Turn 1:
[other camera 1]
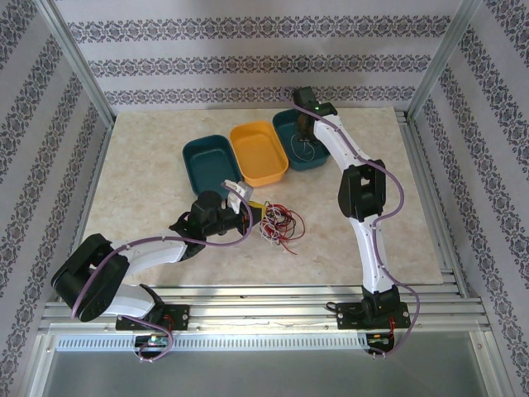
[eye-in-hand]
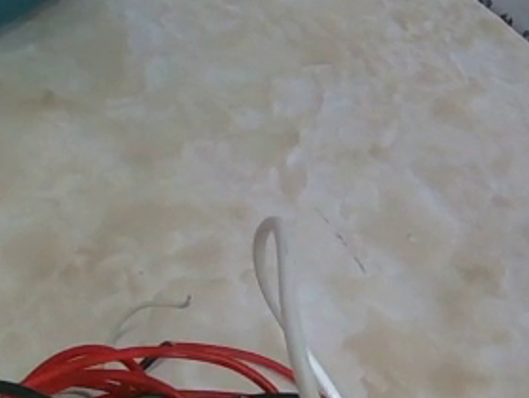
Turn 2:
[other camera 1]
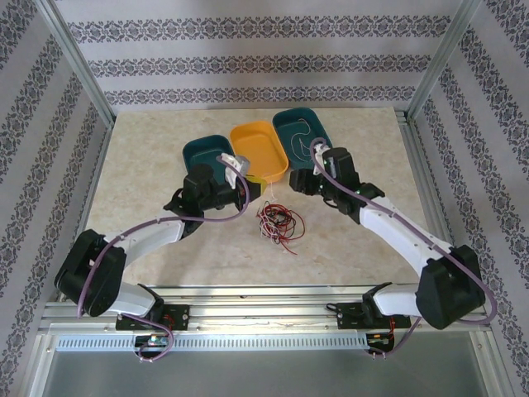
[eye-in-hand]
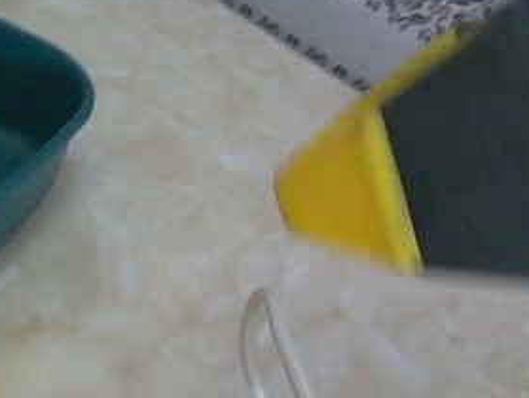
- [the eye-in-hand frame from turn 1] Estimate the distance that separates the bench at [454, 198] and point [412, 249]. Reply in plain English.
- The Euclidean distance from the bench at [454, 198] to point [412, 249] measures 2.2 in.
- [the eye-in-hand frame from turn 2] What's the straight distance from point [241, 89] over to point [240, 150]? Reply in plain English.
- Taking depth into account, point [241, 89] and point [240, 150] are 3.3 in apart.
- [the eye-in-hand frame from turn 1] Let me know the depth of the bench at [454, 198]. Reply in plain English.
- From the look of it, the bench at [454, 198] is 15.6 in from the camera.
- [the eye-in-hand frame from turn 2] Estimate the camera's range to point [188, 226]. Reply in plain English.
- Point [188, 226] is at a depth of 17.5 in.
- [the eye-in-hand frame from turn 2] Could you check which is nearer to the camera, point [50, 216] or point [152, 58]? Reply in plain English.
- Of point [50, 216] and point [152, 58], the lower depth value goes to point [50, 216].
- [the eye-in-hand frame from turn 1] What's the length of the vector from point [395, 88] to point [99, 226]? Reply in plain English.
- distance from point [395, 88] to point [99, 226] is roughly 8.7 in
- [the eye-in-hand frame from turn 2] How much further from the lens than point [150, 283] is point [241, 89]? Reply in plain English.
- The difference in camera distance, point [241, 89] minus point [150, 283], is 7.4 in.
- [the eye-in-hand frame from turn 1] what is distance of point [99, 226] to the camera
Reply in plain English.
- Along the camera's viewing axis, point [99, 226] is 11.6 in out.
